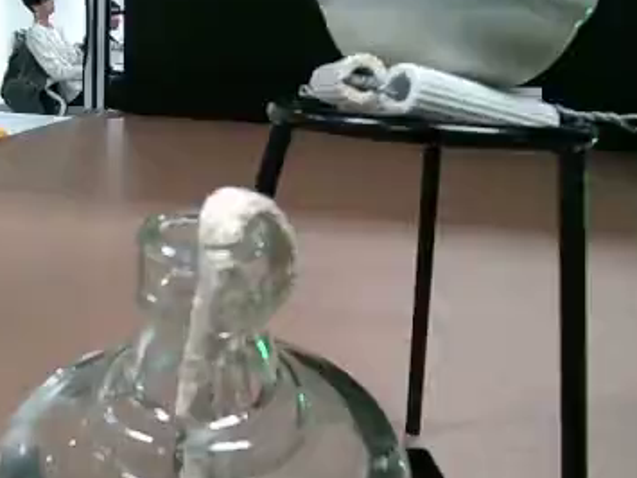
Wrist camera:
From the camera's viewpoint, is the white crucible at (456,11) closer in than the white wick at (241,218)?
No.

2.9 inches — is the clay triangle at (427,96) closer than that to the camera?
No.

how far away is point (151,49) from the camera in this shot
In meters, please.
Approximately 1.312 meters.

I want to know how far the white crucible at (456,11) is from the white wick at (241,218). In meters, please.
Approximately 0.069 meters.

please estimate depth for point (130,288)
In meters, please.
Approximately 0.398 meters.

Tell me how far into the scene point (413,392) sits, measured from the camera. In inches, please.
Approximately 10.5 inches.

